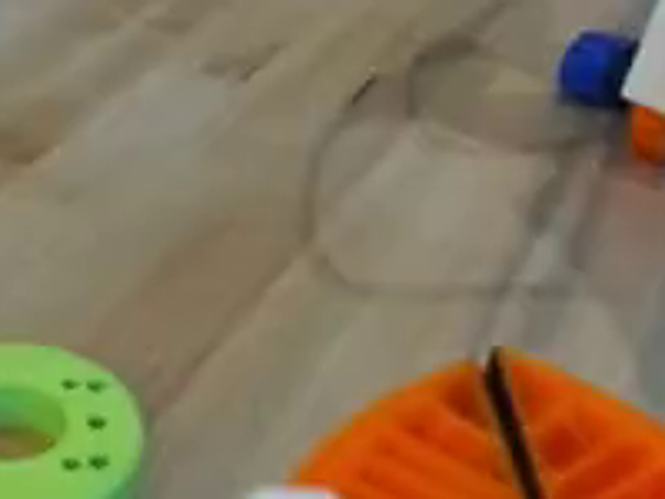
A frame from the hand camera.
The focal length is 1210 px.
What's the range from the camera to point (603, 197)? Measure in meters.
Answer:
0.617
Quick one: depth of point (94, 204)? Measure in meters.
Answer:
0.539
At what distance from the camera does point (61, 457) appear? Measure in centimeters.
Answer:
37.2
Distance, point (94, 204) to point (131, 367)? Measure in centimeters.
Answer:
11.6
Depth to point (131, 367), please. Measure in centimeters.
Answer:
44.8
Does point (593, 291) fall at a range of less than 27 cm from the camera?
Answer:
nope
